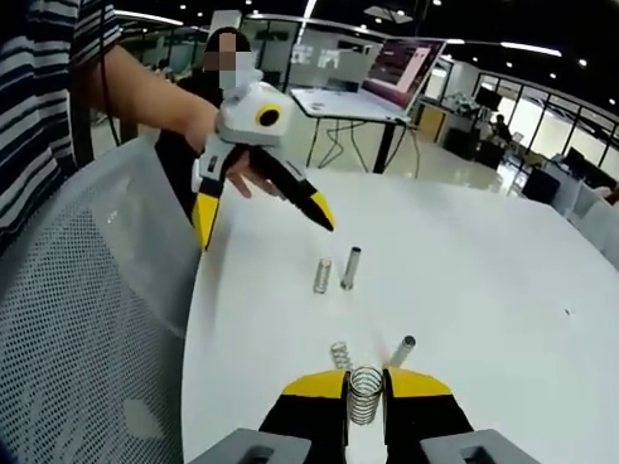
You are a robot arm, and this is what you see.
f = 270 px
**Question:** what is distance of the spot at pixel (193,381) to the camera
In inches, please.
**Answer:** The spot at pixel (193,381) sits about 7.9 inches away.

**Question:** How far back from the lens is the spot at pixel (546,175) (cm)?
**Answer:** About 300.0 centimetres from the camera.

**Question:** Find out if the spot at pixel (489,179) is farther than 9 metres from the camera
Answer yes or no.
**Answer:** no

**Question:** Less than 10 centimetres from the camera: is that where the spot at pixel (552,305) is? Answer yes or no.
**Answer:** no

